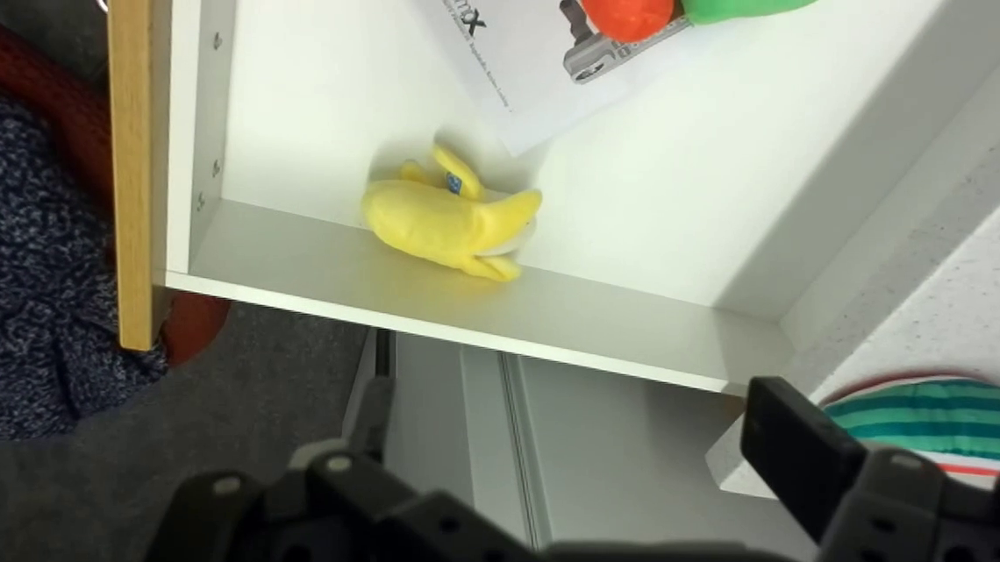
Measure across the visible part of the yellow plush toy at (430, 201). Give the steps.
True size ~ 11.5 cm
Edges: (372, 182), (530, 235)
Apparent size = sqrt((530 - 372)**2 + (235 - 182)**2) = 167 px
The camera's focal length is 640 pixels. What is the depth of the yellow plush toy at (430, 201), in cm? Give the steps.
Depth = focal length * true size / apparent size = 640 * 11.5 / 167 = 44.1 cm
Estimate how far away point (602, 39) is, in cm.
39.9
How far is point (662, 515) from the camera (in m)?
0.500
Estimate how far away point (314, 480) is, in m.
0.111
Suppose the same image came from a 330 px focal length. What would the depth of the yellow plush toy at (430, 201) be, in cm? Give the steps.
Depth = focal length * true size / apparent size = 330 * 11.5 / 167 = 22.7 cm
